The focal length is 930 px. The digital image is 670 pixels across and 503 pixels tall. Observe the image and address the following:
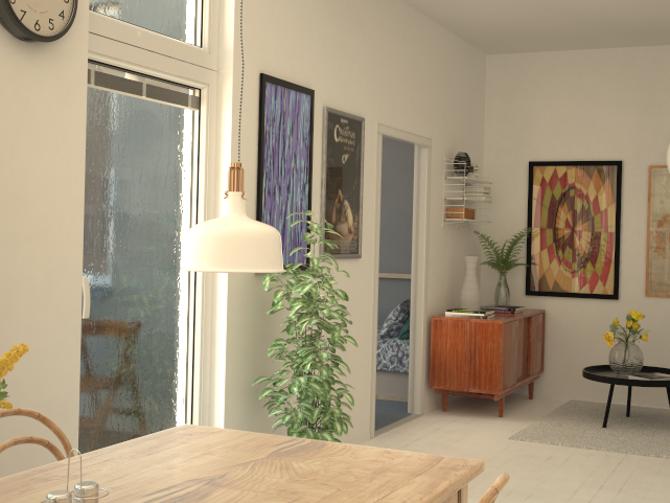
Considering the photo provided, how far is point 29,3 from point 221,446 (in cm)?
171

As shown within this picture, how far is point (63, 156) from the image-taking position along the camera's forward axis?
3.46 meters

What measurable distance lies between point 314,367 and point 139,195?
3.81 ft

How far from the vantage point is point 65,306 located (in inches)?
138

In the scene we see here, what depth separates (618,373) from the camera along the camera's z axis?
6.52 metres

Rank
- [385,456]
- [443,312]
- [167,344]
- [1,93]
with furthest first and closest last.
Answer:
[443,312], [167,344], [1,93], [385,456]

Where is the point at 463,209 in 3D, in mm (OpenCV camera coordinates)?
(984, -320, 7037)

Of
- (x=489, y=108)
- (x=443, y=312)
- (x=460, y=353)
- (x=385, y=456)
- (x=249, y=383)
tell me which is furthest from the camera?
(x=489, y=108)

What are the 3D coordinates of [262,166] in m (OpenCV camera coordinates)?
(-0.36, -0.42, 4.66)

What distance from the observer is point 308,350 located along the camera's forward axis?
173 inches

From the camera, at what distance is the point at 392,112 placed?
20.2 ft

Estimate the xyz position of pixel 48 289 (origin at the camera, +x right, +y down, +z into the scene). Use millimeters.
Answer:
(-1028, 135, 3418)

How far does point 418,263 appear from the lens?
6765 millimetres

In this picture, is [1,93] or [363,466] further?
[1,93]

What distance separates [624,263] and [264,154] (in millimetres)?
3888

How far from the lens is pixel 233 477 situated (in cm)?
211

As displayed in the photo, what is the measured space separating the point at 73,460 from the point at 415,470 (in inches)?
31.8

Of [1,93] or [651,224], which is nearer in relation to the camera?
[1,93]

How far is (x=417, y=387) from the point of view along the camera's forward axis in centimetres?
677

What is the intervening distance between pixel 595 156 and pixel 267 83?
377cm

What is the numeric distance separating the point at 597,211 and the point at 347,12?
308 centimetres

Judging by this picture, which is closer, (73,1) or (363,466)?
(363,466)

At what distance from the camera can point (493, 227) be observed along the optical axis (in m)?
7.91
